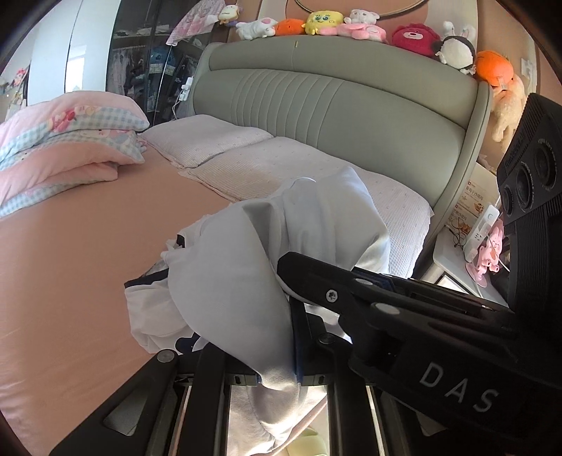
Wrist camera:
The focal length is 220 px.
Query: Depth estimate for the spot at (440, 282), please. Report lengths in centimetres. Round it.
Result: About 49 cm.
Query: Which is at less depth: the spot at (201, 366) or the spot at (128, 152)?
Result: The spot at (201, 366).
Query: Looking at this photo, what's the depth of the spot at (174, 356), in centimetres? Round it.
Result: About 7 cm.
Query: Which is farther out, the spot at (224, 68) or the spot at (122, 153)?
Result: The spot at (224, 68).
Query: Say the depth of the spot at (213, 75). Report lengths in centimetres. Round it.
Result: About 101 cm.
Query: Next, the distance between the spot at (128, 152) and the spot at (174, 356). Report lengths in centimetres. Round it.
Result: About 71 cm.
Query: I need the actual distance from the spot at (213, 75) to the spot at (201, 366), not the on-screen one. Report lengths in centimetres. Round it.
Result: About 146 cm.
